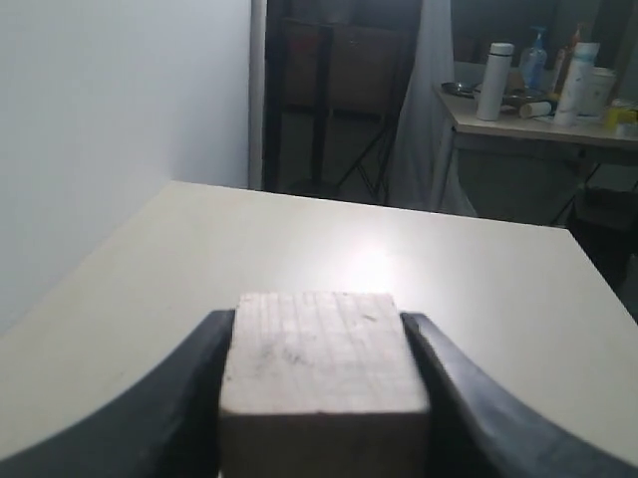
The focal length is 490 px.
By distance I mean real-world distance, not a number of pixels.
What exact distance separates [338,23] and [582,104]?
177.8 centimetres

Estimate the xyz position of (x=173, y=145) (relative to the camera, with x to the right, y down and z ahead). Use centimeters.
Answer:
(-25.5, -12.7, 87.6)

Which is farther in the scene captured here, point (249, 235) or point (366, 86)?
point (366, 86)

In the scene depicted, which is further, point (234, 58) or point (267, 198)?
point (234, 58)

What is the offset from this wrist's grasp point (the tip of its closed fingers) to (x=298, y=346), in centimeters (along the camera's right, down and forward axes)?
(-0.5, -0.6, -2.3)

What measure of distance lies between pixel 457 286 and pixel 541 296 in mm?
109

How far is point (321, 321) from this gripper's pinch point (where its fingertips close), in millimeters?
15

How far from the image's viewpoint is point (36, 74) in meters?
0.50

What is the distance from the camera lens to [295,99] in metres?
3.45

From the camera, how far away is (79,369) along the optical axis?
0.46m

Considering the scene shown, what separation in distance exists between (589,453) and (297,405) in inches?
1.62

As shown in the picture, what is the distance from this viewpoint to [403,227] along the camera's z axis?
0.80 metres

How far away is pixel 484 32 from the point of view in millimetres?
2968

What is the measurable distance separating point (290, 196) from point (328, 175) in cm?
216.2

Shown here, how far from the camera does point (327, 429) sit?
77 mm

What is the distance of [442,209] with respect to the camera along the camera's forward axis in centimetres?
228.6

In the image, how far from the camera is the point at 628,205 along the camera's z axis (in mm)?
2076

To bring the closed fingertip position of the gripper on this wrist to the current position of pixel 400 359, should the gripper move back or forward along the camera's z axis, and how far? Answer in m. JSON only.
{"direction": "back", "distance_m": 0.025}

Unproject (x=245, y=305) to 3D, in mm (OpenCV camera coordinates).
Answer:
(-17, 21, 116)

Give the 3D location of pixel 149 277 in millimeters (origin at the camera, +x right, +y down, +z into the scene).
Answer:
(-207, 74, 607)

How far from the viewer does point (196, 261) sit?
65.0 cm

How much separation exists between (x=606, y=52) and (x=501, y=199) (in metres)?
0.86

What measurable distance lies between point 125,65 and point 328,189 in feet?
6.77

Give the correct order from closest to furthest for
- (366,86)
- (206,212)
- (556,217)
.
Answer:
(206,212) < (556,217) < (366,86)

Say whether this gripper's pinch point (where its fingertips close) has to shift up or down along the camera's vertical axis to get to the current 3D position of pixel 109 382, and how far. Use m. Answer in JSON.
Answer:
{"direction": "down", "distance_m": 0.120}

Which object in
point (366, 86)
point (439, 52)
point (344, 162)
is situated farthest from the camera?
point (366, 86)

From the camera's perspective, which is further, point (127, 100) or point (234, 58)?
point (234, 58)
